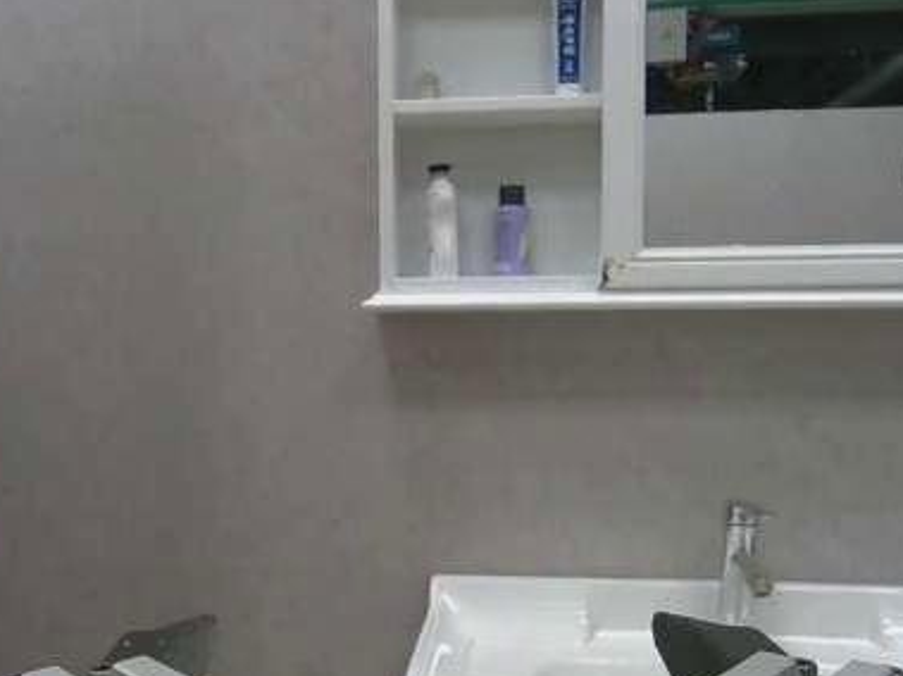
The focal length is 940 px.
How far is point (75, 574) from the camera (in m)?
1.409
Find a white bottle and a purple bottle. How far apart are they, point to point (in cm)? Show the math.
White bottle: pixel (439, 191), depth ~ 121.2 cm
Purple bottle: pixel (513, 220), depth ~ 121.8 cm
Difference in the image plane ~ 10.3 cm
Depth difference = 121.8 - 121.2 = 0.6 cm
Distance = sqrt(difference in the image plane**2 + depth difference**2) = sqrt(10.3**2 + 0.6**2) = 10.3 cm
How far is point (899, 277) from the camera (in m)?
1.101
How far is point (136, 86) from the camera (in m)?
1.332
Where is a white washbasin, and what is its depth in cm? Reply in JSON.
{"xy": [508, 643], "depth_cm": 123.0}
